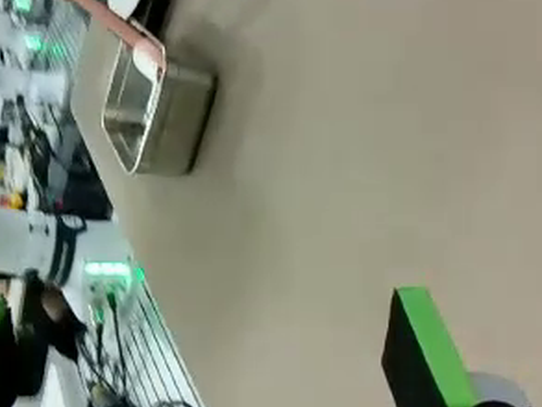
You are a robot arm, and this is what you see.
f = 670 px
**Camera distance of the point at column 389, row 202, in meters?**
0.373 m.

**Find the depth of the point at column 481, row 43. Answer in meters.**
0.324 m.

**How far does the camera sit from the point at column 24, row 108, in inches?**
81.4 in.

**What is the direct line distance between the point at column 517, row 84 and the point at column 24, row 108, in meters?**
2.005 m.

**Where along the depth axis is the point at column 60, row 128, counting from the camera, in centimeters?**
218.5 cm.

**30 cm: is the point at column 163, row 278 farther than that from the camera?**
Yes.

